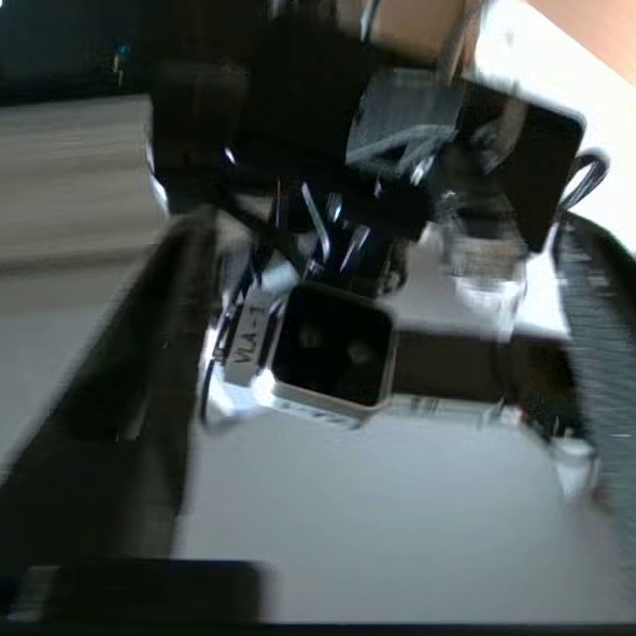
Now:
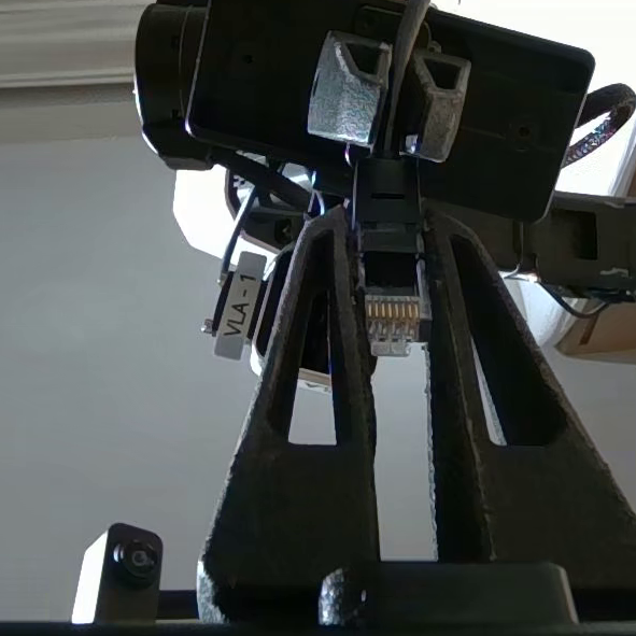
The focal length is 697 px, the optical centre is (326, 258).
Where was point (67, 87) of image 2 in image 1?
[96, 254]
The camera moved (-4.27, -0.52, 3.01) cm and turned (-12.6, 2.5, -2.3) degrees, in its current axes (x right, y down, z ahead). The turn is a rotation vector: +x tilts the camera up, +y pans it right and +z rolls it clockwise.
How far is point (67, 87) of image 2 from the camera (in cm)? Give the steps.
Match in image 1: (96, 254)
Lens distortion: small
With the camera's turn undone = (96, 254) rotated by (12.6, -2.5, 2.3) degrees = (58, 86)
Disparity in x = 58 - 67 = -9 px, too small to triangulate
Estimated depth ≈ 312.1 cm
